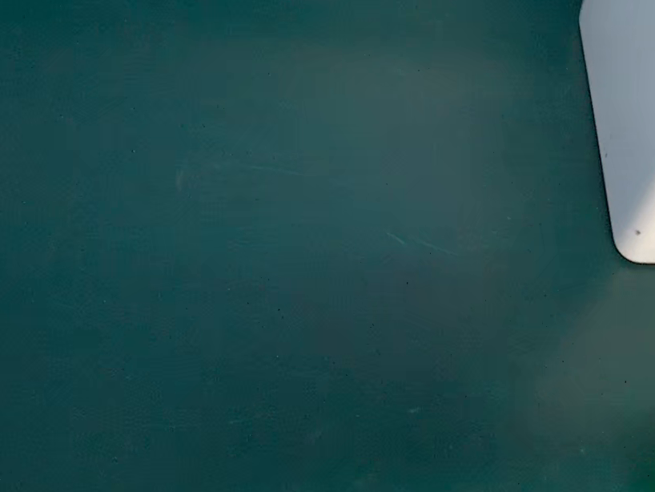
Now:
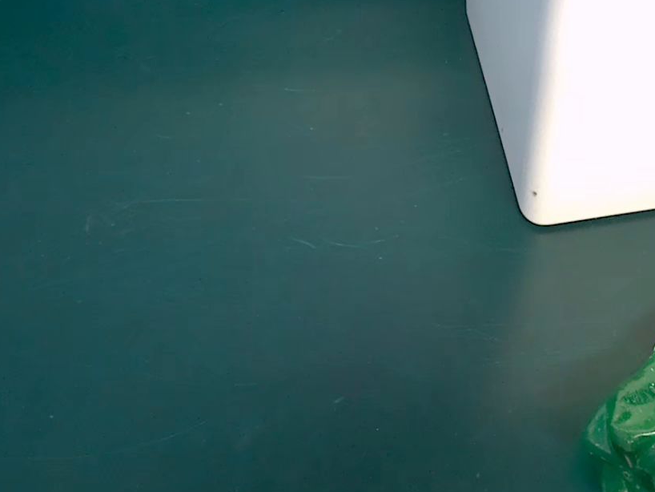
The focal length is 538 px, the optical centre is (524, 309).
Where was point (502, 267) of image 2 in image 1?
[587, 297]
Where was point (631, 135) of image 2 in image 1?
out of view
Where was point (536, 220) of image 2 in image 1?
[630, 257]
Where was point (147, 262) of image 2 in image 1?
[236, 230]
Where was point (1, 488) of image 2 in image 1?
[71, 444]
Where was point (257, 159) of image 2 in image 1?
[354, 140]
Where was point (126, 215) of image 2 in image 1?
[219, 177]
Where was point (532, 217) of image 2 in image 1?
[627, 253]
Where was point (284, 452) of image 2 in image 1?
[356, 455]
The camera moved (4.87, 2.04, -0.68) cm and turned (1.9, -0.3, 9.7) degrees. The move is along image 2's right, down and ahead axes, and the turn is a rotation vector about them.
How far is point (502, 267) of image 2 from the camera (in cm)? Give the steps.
Same point in image 1: (587, 297)
Lens distortion: small
With the camera's turn undone = (587, 297) rotated by (-1.9, 0.3, -9.7) degrees = (588, 304)
Disparity in x = 588 - 502 = 86 px
Pixels from centre = 588 - 524 = 64 px
Depth = (focal length · move right - pixels from centre · move ahead) / disparity = (538 · 4.87 - 64 · (-0.68)) / 86 = (2620.06 - (-43.52)) / 86 = 2663.58 / 86 = 31.0 cm
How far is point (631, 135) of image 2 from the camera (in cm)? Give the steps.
Same point in image 1: out of view, so can't triangulate
Depth by eye ≈ 26.0 cm
